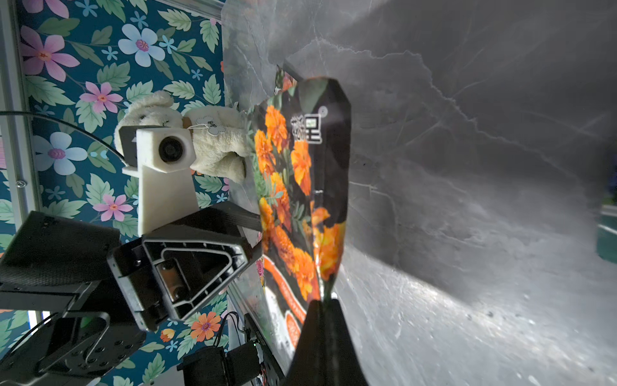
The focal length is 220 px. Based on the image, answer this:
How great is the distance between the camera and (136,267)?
0.164 m

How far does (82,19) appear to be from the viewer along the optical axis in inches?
18.61

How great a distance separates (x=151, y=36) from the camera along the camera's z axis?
0.539 m

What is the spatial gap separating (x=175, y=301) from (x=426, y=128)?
22.0 centimetres

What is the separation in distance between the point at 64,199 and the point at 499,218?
775mm

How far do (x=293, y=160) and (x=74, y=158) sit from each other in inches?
26.47

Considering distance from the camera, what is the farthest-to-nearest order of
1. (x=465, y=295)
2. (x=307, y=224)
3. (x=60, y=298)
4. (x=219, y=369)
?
(x=219, y=369)
(x=60, y=298)
(x=465, y=295)
(x=307, y=224)

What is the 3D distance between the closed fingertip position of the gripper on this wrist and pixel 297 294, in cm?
2.4

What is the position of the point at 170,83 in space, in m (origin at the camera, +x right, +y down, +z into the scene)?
(-0.384, -0.263, 0.574)

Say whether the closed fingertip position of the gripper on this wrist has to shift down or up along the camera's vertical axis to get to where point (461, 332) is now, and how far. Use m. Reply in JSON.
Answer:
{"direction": "down", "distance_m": 0.040}

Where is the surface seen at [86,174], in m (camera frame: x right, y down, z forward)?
(-0.538, -0.032, 0.510)

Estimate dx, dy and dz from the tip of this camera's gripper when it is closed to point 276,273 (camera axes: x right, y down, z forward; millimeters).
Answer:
(-29, -1, 43)

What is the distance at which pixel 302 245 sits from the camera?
3.97 inches

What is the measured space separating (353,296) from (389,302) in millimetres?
46

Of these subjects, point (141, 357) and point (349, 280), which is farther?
point (141, 357)

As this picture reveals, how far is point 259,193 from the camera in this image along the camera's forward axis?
5.81 inches

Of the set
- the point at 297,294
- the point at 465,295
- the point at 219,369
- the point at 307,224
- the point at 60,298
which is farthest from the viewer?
the point at 219,369

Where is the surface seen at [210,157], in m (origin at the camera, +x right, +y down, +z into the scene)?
(-0.207, -0.061, 0.432)

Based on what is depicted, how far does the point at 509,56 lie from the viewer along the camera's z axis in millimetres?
119

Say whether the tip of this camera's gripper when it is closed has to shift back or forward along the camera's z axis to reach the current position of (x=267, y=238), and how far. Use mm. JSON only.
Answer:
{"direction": "forward", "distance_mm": 50}

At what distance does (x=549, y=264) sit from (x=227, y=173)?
49.1 cm

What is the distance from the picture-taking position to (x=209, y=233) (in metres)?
0.173

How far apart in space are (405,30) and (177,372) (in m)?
0.577

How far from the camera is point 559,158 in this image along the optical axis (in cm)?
10.6

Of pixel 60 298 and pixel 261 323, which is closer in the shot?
pixel 60 298

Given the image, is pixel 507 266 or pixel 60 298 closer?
pixel 507 266

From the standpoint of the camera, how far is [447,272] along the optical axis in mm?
153
